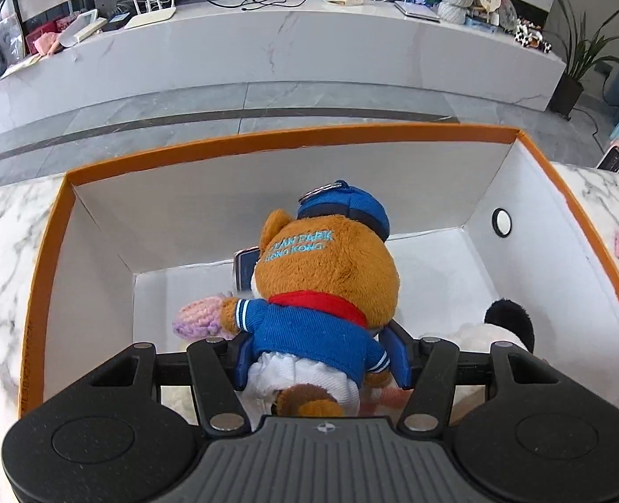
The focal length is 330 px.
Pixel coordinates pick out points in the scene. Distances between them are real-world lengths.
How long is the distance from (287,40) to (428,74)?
57.4cm

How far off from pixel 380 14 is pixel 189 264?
1150 mm

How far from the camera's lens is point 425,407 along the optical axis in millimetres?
65

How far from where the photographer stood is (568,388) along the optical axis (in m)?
0.058

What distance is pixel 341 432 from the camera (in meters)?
0.058

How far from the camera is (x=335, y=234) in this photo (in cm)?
13.0

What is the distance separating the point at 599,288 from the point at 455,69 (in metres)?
1.300

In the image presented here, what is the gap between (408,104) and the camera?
111.4cm

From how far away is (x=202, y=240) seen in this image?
0.219 m

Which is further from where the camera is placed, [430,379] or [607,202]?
[607,202]

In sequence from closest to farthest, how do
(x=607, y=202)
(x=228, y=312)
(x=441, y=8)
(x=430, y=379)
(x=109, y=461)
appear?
1. (x=109, y=461)
2. (x=430, y=379)
3. (x=228, y=312)
4. (x=607, y=202)
5. (x=441, y=8)

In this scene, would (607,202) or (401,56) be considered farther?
(401,56)

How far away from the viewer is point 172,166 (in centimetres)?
16.1

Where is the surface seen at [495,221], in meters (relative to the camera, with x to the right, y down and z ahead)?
(0.146, -0.023, 0.230)

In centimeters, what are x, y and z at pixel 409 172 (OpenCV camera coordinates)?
(6.4, -5.1, 20.1)

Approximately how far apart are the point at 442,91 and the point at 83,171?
4.594ft

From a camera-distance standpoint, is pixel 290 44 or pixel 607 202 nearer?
pixel 607 202

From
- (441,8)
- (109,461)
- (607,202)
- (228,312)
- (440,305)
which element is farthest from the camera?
(441,8)

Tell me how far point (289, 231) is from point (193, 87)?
49.60 inches

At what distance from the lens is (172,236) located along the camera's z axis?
20.8cm

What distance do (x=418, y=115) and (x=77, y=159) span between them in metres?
1.232

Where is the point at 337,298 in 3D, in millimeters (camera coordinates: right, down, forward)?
(10, 17, 119)

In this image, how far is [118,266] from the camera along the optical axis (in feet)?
0.681
